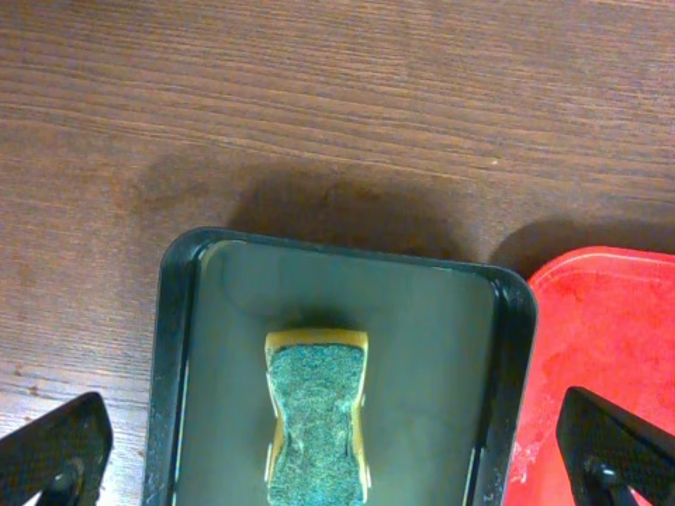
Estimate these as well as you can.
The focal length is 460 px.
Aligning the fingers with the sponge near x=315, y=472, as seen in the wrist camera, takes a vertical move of 14.1 cm down.
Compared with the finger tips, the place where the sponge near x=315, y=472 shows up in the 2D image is lower.
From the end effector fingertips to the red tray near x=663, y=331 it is 25.4 cm.
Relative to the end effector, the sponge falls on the left.
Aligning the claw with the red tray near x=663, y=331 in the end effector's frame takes 19.0 cm right and 8.4 cm down.
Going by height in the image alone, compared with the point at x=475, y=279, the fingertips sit lower.
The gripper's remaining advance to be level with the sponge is 9.7 cm.
